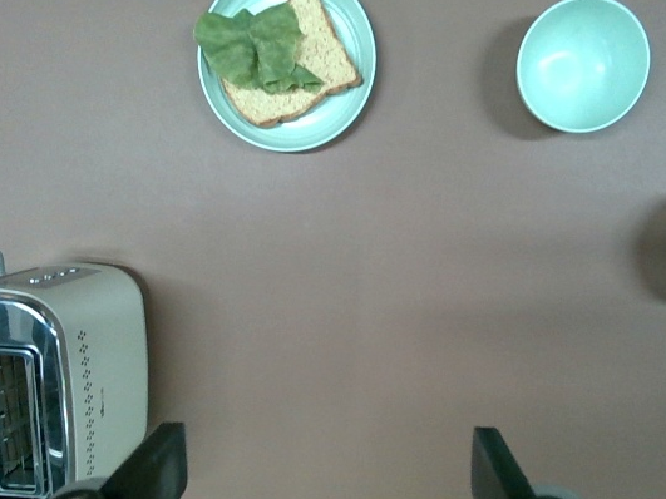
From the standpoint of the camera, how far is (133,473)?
0.120 m

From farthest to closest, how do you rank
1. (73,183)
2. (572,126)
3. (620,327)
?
(73,183)
(620,327)
(572,126)

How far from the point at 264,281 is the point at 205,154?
16.6cm

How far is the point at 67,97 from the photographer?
1.956 ft

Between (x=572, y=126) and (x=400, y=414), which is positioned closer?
(x=572, y=126)

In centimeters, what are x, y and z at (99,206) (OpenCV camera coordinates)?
(-28.4, -5.2, 61.0)

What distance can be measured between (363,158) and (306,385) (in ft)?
0.954

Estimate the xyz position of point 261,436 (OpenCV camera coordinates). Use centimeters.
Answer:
(-9.3, 24.5, 63.0)

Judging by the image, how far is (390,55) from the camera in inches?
21.89

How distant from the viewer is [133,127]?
594mm

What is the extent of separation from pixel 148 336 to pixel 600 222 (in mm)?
572

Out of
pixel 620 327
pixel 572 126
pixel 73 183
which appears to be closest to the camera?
pixel 572 126

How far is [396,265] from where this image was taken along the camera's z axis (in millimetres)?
585

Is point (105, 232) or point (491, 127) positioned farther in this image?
point (105, 232)

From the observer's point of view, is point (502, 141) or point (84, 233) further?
point (84, 233)

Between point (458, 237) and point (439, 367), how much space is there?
0.540ft

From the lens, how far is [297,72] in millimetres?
540

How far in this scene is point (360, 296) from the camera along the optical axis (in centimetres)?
59.4

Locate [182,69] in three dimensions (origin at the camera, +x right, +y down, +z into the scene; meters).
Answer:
(-0.173, -0.208, 0.580)

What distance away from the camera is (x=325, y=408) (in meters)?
0.616

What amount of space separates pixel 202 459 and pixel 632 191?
63.5 cm

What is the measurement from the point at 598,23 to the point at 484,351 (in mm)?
388

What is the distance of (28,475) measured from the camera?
0.491m
